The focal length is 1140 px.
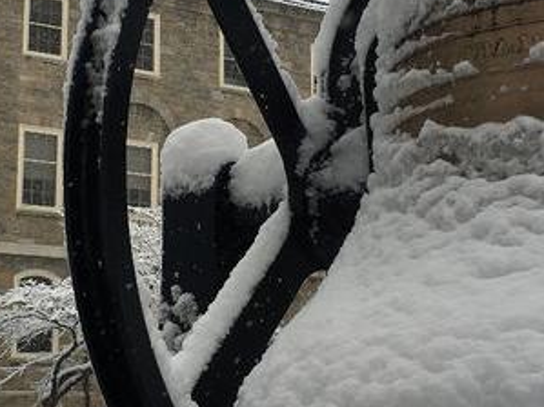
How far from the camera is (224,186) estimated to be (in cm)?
190

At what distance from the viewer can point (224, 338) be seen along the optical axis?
5.30 feet

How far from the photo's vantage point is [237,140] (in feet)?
6.32

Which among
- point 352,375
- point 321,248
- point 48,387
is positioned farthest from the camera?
point 48,387

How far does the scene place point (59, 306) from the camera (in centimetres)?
2068

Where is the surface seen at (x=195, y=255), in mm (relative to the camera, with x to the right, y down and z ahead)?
(-128, 86, 1904)

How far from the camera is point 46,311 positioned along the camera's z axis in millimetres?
20812

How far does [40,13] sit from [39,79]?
1.44m

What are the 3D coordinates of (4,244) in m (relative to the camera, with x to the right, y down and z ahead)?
(-5.25, 0.80, 22.18)

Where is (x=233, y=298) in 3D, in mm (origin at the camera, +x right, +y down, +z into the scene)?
(-56, 137, 1649)

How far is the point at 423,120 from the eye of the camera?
4.83 feet

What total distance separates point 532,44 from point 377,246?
0.31m

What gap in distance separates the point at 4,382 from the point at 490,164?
21.3 metres

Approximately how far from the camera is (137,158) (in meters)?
23.5

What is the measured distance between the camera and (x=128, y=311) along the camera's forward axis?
53.5 inches

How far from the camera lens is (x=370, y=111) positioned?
1633 millimetres

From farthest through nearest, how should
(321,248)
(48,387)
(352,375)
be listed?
(48,387)
(321,248)
(352,375)

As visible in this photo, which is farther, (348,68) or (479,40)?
(348,68)

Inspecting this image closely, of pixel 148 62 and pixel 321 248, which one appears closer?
pixel 321 248

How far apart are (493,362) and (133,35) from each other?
0.57m

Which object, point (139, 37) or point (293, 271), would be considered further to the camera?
point (293, 271)

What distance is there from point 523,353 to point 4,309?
21437mm

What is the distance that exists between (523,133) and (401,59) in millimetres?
219
